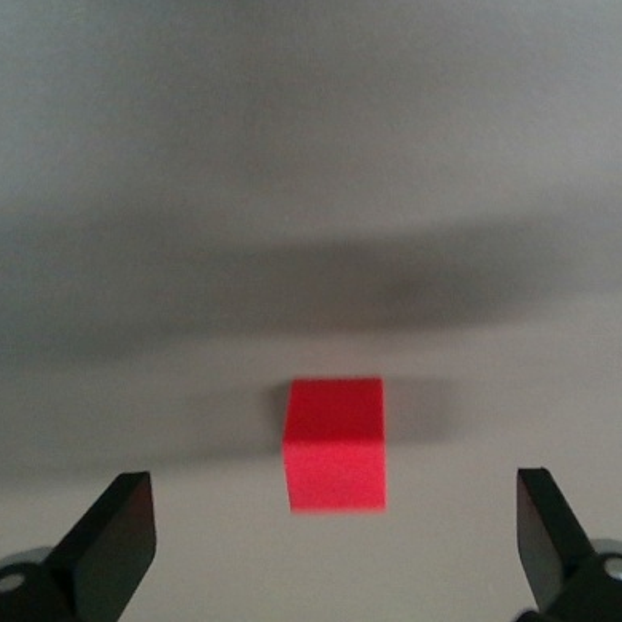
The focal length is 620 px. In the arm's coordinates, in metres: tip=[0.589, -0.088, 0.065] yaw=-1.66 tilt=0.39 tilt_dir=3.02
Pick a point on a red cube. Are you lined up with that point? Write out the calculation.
Red cube: at (332, 444)
Spot straight below the gripper: (347, 325)
Gap right in the picture ≈ -0.005 m
Gap up in the picture ≈ -0.028 m
Picture right, in the arm's axes = (cos(yaw), sin(yaw)) = (cos(-1.66), sin(-1.66)) = (-0.089, -0.996)
Picture up, in the arm's axes = (-sin(yaw), cos(yaw)) = (0.996, -0.089)
Move = gap right · picture right + gap up · picture up = -0.005 · (-0.089, -0.996) + (-0.028) · (0.996, -0.089) = (-0.027, 0.007) m
Target = tip + move = (0.589, -0.088) + (-0.027, 0.007) = (0.562, -0.081) m
Distance to move = √((-0.027)² + 0.007²) = 0.028 m
Lined up (within 0.02 m)? 0.028 ≥ 0.02, so no
